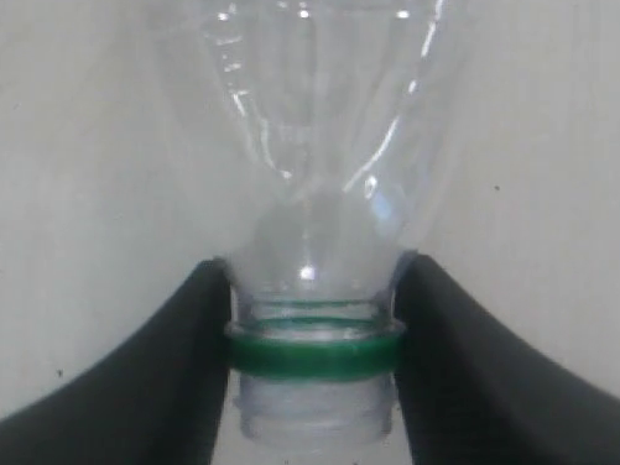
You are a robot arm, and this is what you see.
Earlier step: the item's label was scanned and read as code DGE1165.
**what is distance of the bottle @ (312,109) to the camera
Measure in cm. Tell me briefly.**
I'd say 13.7 cm.

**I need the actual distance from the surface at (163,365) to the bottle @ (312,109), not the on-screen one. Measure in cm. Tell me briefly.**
Just about 7.2 cm.

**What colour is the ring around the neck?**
The ring is green.

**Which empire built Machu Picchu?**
The Inca Empire

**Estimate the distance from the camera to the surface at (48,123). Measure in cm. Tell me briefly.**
14.3 cm, roughly.

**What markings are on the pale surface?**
Small dark specks

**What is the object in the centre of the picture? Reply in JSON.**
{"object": "clear plastic bottle"}

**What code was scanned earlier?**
DGE1165

